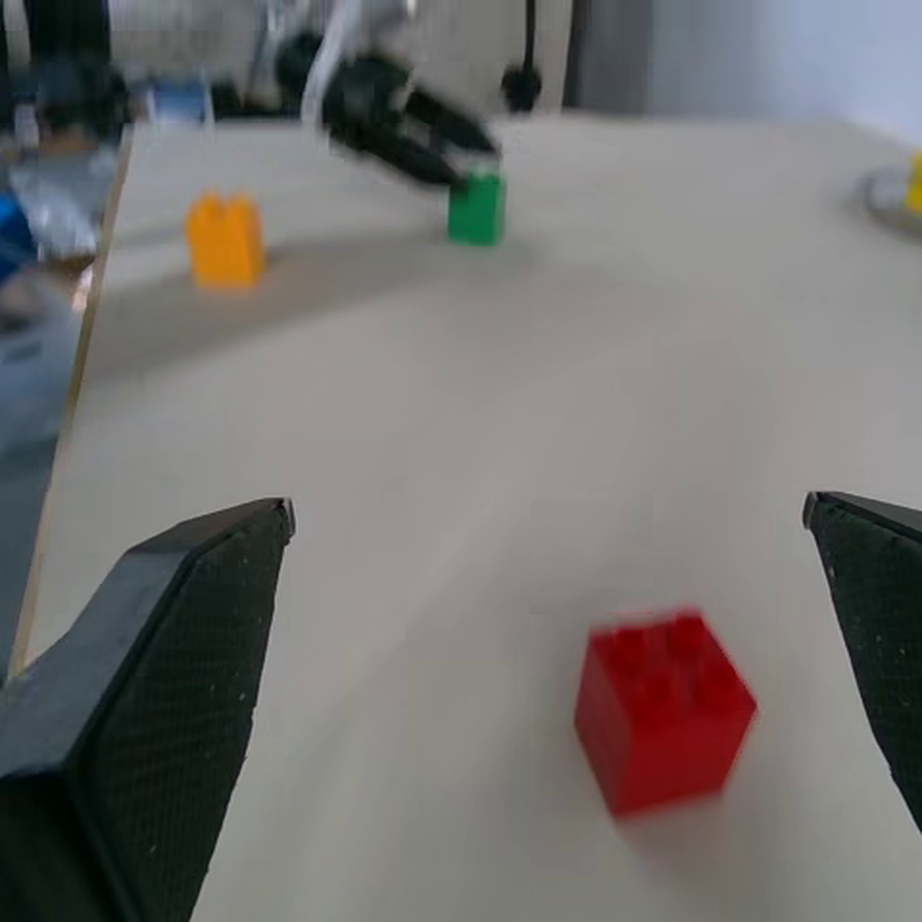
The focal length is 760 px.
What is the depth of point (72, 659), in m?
0.061
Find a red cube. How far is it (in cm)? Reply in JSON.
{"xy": [665, 702], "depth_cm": 17.3}
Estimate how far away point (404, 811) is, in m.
0.187
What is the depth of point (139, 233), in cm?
46.9
